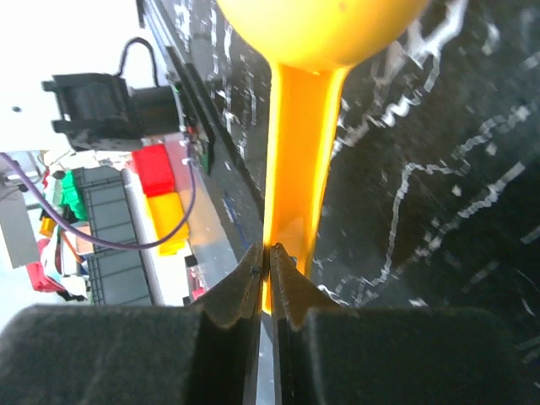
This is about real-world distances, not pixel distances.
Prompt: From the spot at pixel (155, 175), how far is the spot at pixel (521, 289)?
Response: A straight line from the spot at pixel (155, 175) to the spot at pixel (521, 289) would be 0.773 meters long.

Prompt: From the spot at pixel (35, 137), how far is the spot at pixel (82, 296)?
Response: A straight line from the spot at pixel (35, 137) to the spot at pixel (82, 296) would be 2.305 meters long.

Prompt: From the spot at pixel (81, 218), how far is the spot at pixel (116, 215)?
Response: A straight line from the spot at pixel (81, 218) to the spot at pixel (116, 215) would be 0.297 meters long.

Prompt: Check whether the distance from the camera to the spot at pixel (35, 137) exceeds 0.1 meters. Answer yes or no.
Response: Yes

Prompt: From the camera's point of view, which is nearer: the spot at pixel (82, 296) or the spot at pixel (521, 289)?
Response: From the camera's viewpoint, the closer of the spot at pixel (82, 296) and the spot at pixel (521, 289) is the spot at pixel (521, 289).

